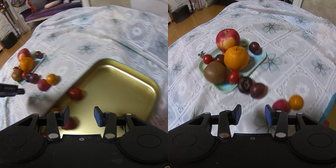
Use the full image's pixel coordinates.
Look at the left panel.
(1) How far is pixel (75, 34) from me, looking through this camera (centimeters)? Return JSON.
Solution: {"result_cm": 45.7}
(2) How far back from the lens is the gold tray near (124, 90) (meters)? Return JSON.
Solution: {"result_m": 0.249}
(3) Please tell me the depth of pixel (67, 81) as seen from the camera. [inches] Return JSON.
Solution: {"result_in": 12.0}
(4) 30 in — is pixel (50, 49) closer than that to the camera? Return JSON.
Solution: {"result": true}
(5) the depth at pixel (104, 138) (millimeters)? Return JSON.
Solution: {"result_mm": 55}
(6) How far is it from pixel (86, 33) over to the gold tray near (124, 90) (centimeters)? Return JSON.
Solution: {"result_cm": 33.3}
